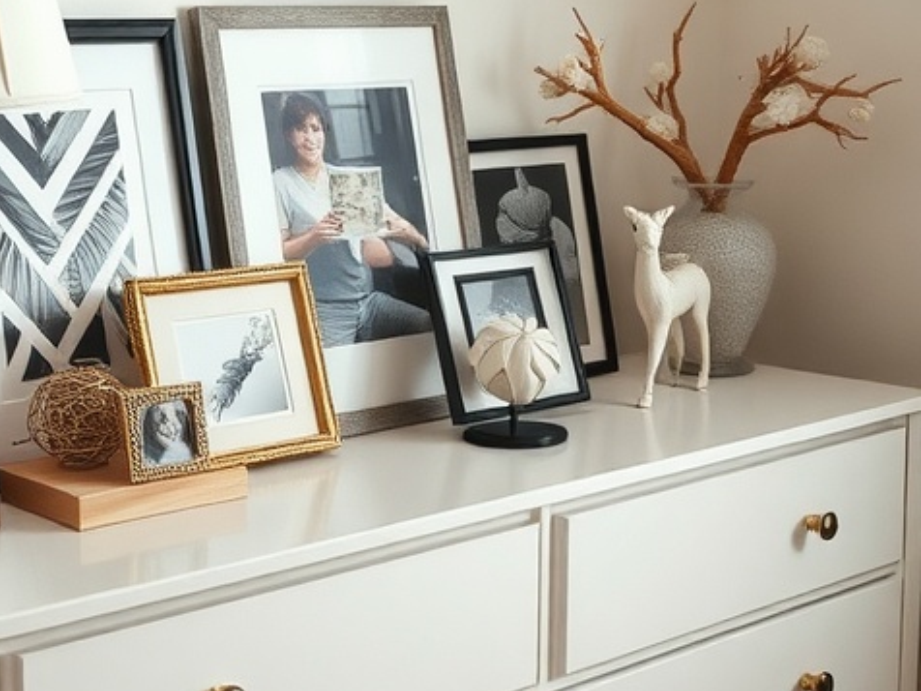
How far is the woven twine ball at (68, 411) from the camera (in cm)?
193.8
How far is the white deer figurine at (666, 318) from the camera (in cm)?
253.3
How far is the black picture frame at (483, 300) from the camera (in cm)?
239.5
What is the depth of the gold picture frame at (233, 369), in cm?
214.3
